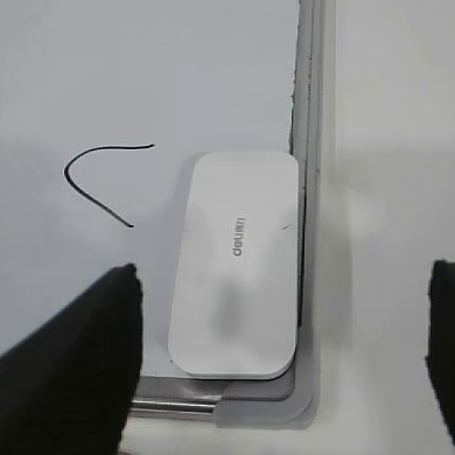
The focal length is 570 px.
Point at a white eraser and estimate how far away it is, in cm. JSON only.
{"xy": [236, 260], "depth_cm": 27.7}
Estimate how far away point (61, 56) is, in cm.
40.4
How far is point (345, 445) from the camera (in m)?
0.261
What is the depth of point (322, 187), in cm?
34.1
